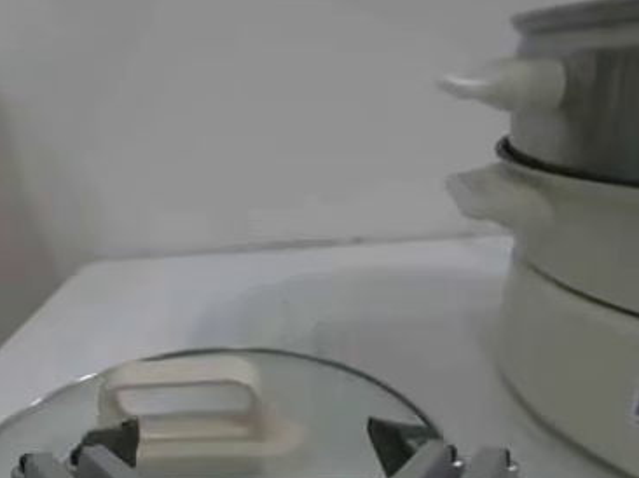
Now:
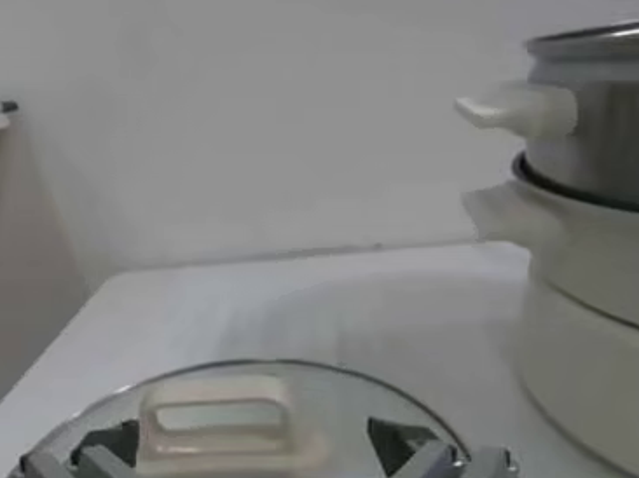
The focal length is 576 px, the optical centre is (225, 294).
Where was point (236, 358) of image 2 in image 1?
[209, 347]
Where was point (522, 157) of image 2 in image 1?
[506, 140]
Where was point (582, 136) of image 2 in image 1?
[569, 109]
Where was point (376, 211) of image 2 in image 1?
[357, 204]
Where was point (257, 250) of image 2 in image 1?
[235, 241]
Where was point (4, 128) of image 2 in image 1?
out of view
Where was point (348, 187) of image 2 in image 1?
[329, 178]
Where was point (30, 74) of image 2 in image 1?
[4, 53]
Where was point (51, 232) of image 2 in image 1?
[23, 218]
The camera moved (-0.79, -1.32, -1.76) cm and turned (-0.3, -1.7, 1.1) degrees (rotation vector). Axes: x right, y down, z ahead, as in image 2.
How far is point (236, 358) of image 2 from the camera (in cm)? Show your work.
Match in image 1: (209, 347)
Lens distortion: small
With the camera's turn undone = (209, 347) rotated by (0.3, 1.7, -1.1) degrees = (227, 344)
Shift in y = 344 − 358 = -14 px
Pixels from centre = 344 − 294 = 50 px
Depth = (focal length × move down − pixels from centre × move ahead) ÷ shift = (576 × (-1.32) − 50 × (-1.76)) ÷ (-14) = (-760.32 − (-88)) ÷ (-14) = -672.32 ÷ (-14) = 48.0 cm
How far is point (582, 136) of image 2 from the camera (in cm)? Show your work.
Match in image 1: (569, 109)
Lens distortion: small
With the camera's turn undone = (569, 109) rotated by (0.3, 1.7, -1.1) degrees = (589, 95)
Shift in y = 95 − 136 = -41 px
Pixels from centre = 95 − 294 = -199 px
Depth = (focal length × move down − pixels from centre × move ahead) ÷ shift = (576 × (-1.32) − (-199) × (-1.76)) ÷ (-41) = (-760.32 − 350.24) ÷ (-41) = -1110.56 ÷ (-41) = 27.1 cm
